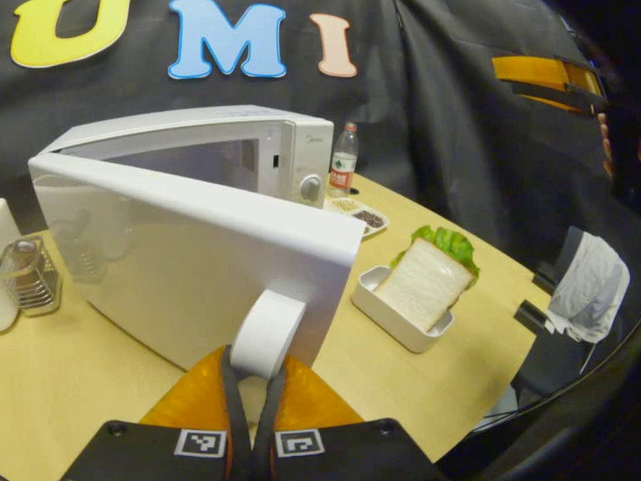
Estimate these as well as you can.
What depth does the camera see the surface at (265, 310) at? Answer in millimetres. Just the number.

118

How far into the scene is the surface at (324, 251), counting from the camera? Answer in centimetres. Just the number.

11.2

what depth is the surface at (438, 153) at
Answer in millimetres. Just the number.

982

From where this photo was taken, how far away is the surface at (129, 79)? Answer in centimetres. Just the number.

43.1

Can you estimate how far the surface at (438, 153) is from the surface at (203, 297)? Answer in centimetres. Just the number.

107.9

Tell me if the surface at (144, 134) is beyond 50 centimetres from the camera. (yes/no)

No

